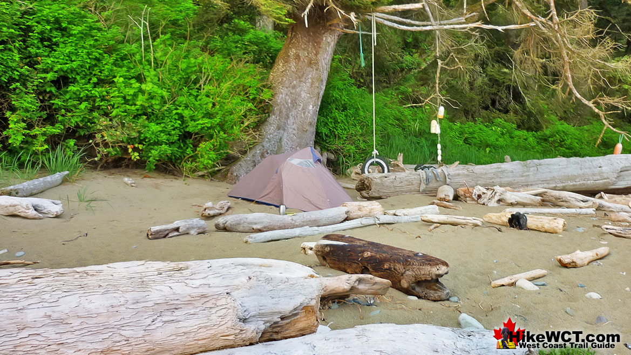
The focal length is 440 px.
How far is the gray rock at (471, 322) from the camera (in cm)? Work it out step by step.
Opposite edges: (459, 315), (484, 329)
True span ≈ 18.1 cm
Apparent span = sqrt((484 - 459)^2 + (329 - 315)^2) = 29 px
Distance from the camera = focal length * true span / apparent span = 440 * 18.1 / 29 = 274.6 cm
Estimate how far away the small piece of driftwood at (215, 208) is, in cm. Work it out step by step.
Opposite edges: (200, 210), (230, 207)
True span ≈ 39.7 cm
Apparent span = sqrt((230 - 200)^2 + (210 - 207)^2) = 30 px
Distance from the camera = focal length * true span / apparent span = 440 * 39.7 / 30 = 582.3 cm
